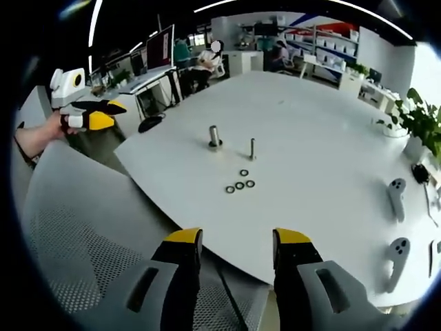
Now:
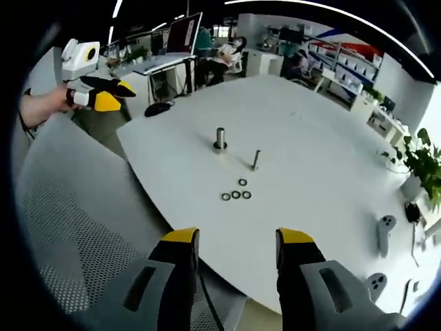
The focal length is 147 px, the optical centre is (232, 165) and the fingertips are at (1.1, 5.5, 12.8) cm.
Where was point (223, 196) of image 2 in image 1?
[227, 189]
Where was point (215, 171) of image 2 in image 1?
[215, 168]
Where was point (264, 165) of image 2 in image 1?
[262, 154]
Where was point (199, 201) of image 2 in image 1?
[204, 199]
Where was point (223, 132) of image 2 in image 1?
[216, 130]
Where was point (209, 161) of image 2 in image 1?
[207, 160]
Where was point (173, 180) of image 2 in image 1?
[175, 184]
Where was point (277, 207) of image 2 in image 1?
[282, 191]
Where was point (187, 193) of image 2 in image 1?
[190, 193]
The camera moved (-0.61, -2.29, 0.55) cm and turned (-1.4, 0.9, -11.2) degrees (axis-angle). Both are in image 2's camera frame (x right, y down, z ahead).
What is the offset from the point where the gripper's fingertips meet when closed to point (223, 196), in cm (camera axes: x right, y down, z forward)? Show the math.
Match in image 1: (227, 189)
Lens distortion: small
Corrected for the turn = (227, 189) rotated by (1.4, -0.9, 11.2) degrees = (221, 184)
Parallax in y = 184 - 196 = -12 px
Pixels from centre = 184 - 165 = 19 px
Depth = (focal length * move down - pixels from centre * move ahead) / parallax = (147 * (-2.29) - 19 * 0.55) / (-12) = (-336.63 - 10.45) / (-12) = -347.08 / (-12) = 28.9 cm
Right of the camera = (x - centre x) * depth / focal length = (223 - 232) * 28.9 / 147 = -1.8 cm
Down from the camera = (y - centre y) * depth / focal length = (196 - 165) * 28.9 / 147 = 6.1 cm
Offset = (right, down, depth) - fingertips = (-1.8, 6.1, 28.9) - (1.1, 5.5, 12.8) = (-2.9, 0.6, 16.1) cm
Would the fingertips close on that exact spot? no
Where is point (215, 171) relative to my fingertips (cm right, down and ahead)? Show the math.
Match in image 1: (215, 168)
Lens distortion: small
Corrected for the turn = (215, 168) rotated by (1.4, -0.9, 11.2) degrees = (213, 161)
Parallax in y = 161 - 171 = -10 px
Pixels from centre = 161 - 165 = -4 px
Depth = (focal length * move down - pixels from centre * move ahead) / parallax = (147 * (-2.29) - (-4) * 0.55) / (-10) = (-336.63 - (-2.2)) / (-10) = -334.43 / (-10) = 33.4 cm
Right of the camera = (x - centre x) * depth / focal length = (215 - 232) * 33.4 / 147 = -3.9 cm
Down from the camera = (y - centre y) * depth / focal length = (171 - 165) * 33.4 / 147 = 1.4 cm
Offset = (right, down, depth) - fingertips = (-3.9, 1.4, 33.4) - (1.1, 5.5, 12.8) = (-5.0, -4.1, 20.6) cm
Would the fingertips close on that exact spot? no
